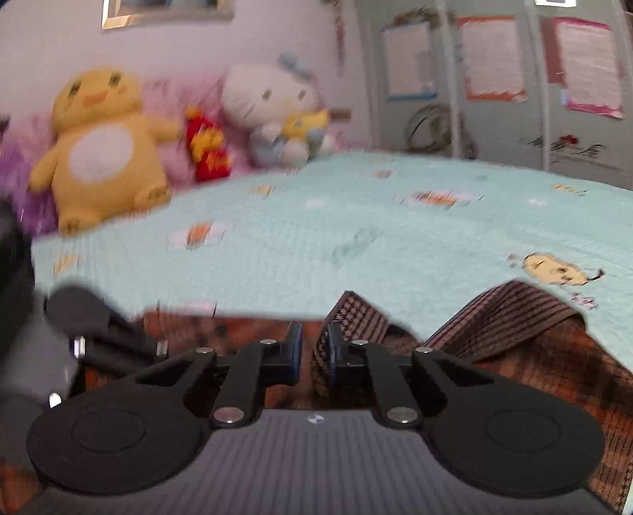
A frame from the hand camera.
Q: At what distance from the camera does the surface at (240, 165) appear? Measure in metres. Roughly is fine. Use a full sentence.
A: Seen from the camera, the surface at (240, 165) lies at a depth of 1.28 m.
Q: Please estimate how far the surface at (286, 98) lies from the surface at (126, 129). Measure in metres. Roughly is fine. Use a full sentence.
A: Going straight from the surface at (286, 98) to the surface at (126, 129) covers 0.70 m.
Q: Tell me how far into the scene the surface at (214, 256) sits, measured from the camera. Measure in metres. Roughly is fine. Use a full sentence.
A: The surface at (214, 256) appears at a camera distance of 0.42 m.
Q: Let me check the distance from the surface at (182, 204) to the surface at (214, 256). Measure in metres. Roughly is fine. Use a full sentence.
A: The straight-line distance between the surface at (182, 204) and the surface at (214, 256) is 0.49 m.
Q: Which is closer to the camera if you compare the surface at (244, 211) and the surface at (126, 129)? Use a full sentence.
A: Looking at the surface at (244, 211) and the surface at (126, 129), the camera sits closer to the surface at (244, 211).
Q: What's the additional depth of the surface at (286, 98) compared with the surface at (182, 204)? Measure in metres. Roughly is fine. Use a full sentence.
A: The depth of the surface at (286, 98) minus the depth of the surface at (182, 204) comes out to 0.35 m.
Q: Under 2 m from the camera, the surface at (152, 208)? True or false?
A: true
